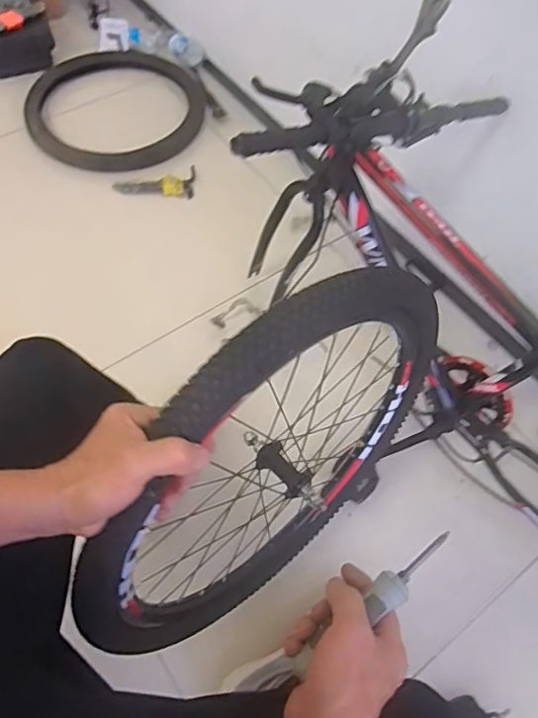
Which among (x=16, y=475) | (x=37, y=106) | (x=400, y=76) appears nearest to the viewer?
(x=16, y=475)

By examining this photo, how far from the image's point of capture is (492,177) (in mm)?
1037

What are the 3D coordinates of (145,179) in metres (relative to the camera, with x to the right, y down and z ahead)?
(-0.315, -0.459, 1.413)

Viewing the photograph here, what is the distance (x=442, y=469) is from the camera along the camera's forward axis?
3.499ft

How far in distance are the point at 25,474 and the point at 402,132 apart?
662mm

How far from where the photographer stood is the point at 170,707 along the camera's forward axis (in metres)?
0.452

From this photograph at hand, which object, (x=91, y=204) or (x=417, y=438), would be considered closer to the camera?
(x=417, y=438)

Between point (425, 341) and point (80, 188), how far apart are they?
1.085 meters

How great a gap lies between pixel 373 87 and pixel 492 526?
780 millimetres

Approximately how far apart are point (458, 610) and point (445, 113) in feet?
2.657

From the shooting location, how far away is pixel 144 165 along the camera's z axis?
4.776ft

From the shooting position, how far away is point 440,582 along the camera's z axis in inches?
38.55

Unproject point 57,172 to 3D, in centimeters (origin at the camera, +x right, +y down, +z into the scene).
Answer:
(-55.4, -48.9, 144.9)

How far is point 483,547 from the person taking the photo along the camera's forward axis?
3.294 ft

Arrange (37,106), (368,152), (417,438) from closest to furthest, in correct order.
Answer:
1. (368,152)
2. (417,438)
3. (37,106)

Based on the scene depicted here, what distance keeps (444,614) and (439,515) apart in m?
0.171

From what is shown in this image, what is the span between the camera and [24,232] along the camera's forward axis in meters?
1.415

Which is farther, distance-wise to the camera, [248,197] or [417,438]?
[248,197]

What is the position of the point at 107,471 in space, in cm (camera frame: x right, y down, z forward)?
(-11.9, 8.2, 40.5)

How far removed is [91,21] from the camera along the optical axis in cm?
176.7

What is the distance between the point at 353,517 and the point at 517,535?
0.991 ft

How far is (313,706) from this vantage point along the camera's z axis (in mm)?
394

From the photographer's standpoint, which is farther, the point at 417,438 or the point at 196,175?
the point at 196,175
